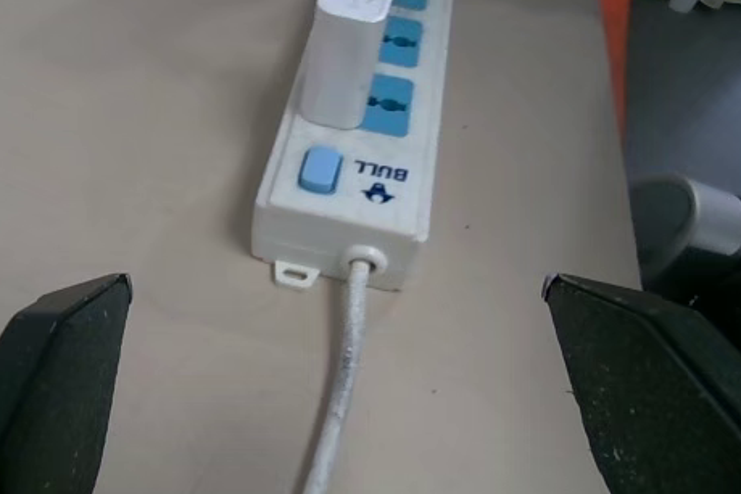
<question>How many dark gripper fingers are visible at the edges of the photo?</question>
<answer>Two</answer>
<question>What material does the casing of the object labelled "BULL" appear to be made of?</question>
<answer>White plastic</answer>
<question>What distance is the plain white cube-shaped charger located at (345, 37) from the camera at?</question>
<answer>7.7 inches</answer>
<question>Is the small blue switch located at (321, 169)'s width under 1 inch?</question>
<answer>yes</answer>
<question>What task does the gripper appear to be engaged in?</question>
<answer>Possibly approaching a power strip</answer>
